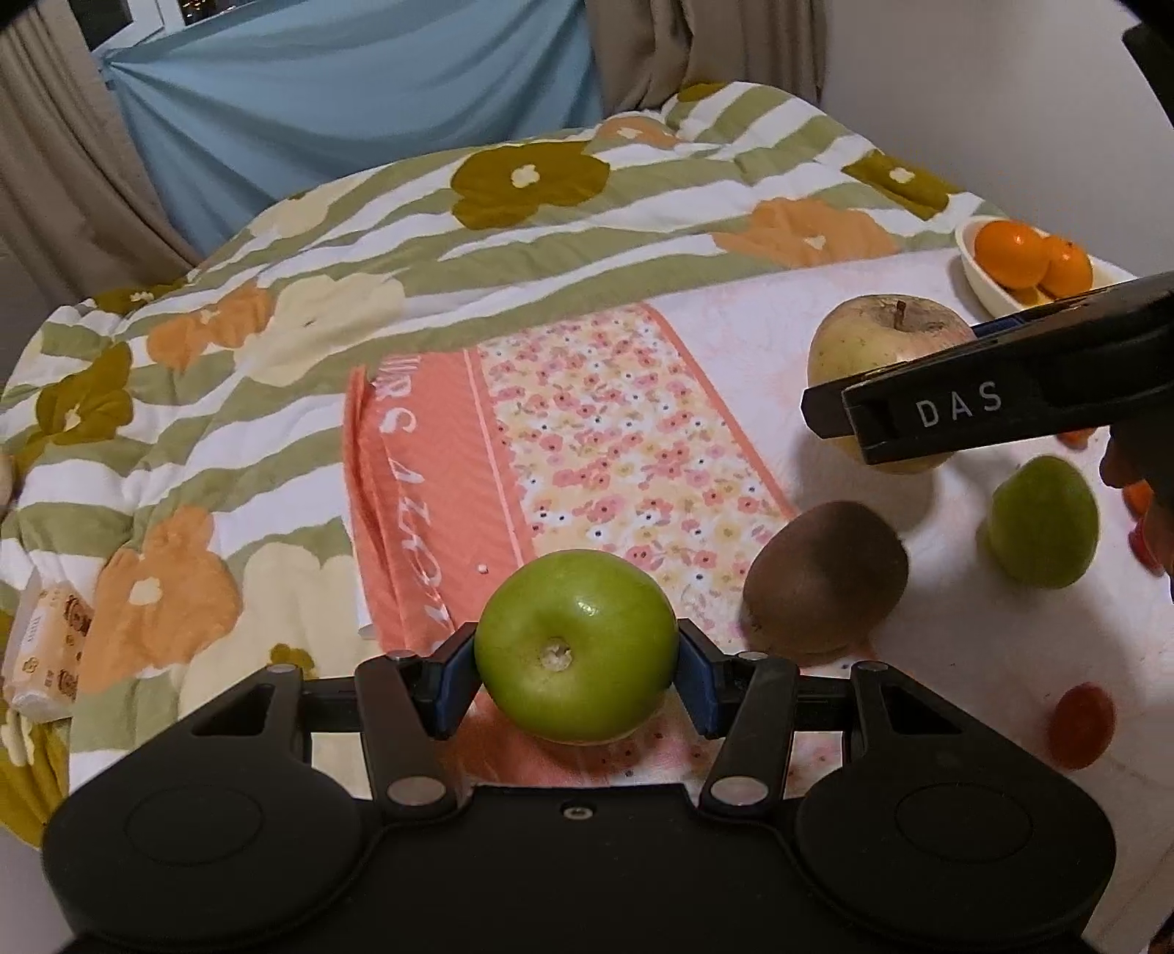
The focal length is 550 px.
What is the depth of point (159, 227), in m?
0.88
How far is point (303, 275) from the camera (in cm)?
73.9
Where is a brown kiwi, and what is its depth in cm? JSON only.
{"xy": [825, 581], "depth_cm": 16.7}
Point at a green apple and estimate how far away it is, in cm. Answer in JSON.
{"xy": [577, 637], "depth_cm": 12.1}
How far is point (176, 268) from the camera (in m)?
0.97
